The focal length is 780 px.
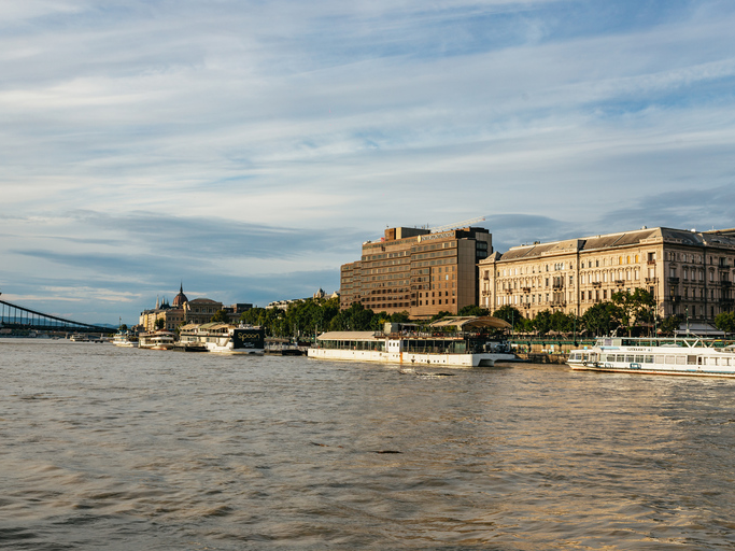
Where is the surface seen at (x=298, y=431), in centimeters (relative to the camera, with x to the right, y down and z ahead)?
(-353, 798, 3979)

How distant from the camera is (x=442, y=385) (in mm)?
74284

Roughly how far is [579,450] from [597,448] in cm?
120

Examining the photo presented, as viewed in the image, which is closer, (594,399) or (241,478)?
(241,478)

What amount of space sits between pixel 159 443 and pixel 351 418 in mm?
14001

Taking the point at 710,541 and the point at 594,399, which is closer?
the point at 710,541

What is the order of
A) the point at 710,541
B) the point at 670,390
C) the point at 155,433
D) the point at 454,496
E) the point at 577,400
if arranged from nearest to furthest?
the point at 710,541 → the point at 454,496 → the point at 155,433 → the point at 577,400 → the point at 670,390

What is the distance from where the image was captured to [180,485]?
84.9 feet

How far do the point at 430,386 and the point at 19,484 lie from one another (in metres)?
50.3

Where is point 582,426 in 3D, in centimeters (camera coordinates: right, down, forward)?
(1172, 825, 4237)

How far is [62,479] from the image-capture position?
2662cm

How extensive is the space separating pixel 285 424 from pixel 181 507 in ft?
63.8

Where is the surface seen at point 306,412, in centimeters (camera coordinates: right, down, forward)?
(-386, 865, 4885)

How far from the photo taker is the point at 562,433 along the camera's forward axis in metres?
39.5

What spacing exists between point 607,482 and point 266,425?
66.0 ft

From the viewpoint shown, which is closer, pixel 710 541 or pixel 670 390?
pixel 710 541

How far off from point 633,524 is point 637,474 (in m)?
7.59

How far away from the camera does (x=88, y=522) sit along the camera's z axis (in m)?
21.2

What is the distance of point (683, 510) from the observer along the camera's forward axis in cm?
2350

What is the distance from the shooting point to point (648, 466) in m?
30.5

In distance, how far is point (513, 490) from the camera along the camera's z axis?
84.9ft

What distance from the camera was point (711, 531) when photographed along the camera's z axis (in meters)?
21.3

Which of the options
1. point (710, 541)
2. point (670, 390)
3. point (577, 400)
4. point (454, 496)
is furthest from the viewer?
point (670, 390)
